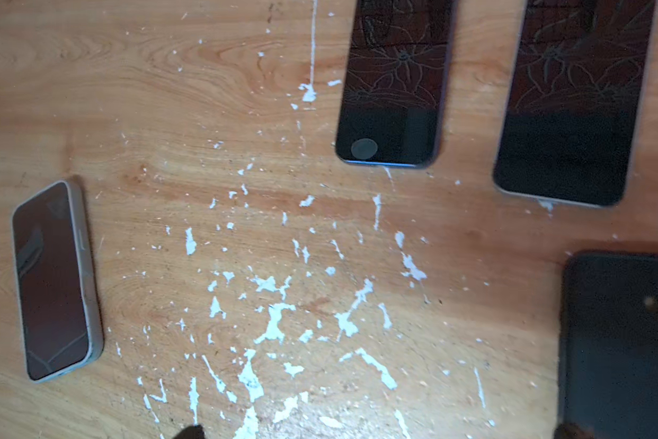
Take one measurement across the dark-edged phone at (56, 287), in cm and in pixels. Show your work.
Physical size ≈ 15.1 cm
Edge pixels: (46, 188), (66, 372)
Size in the image = √((66 − 46)² + (372 − 188)²) = 185 px
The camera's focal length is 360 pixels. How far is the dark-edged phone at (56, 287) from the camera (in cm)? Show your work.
Depth = focal length × physical size / size in the image = 360 × 15.1 / 185 = 29.4 cm
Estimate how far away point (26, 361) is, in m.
0.294
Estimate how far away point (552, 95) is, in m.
0.210
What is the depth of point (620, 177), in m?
0.194
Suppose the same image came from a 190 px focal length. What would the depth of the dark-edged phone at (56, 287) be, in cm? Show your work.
Depth = focal length × physical size / size in the image = 190 × 15.1 / 185 = 15.5 cm
